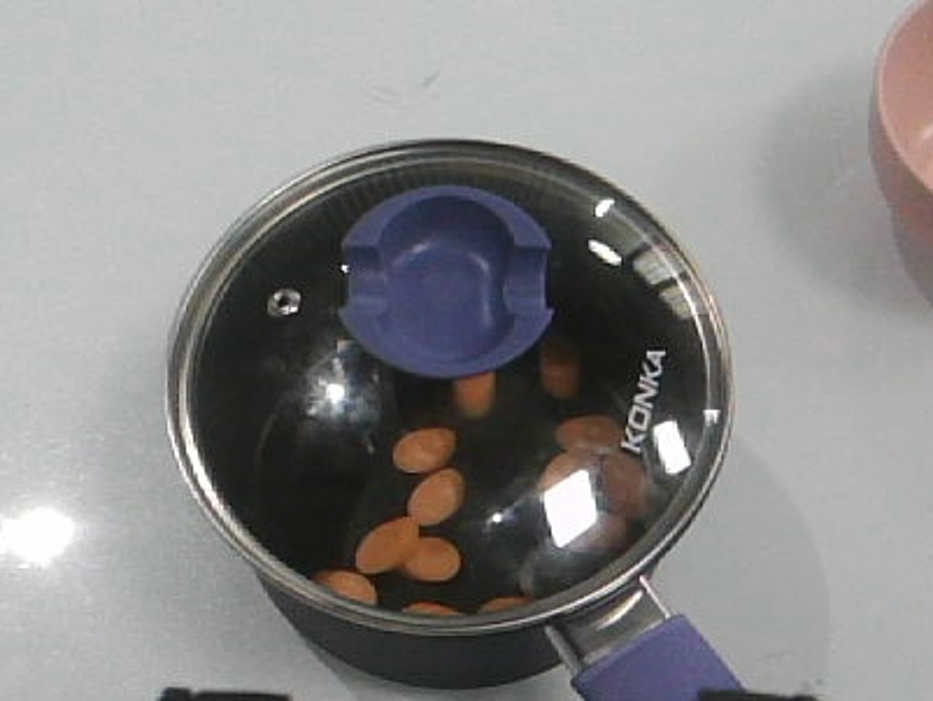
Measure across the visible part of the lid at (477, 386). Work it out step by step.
Real size ~ 17.0 cm
Endpoints: (171, 386), (727, 386)
Size in the image = 727 - 171 = 556 px
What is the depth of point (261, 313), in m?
0.371
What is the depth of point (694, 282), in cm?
36.1
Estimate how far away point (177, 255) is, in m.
0.473
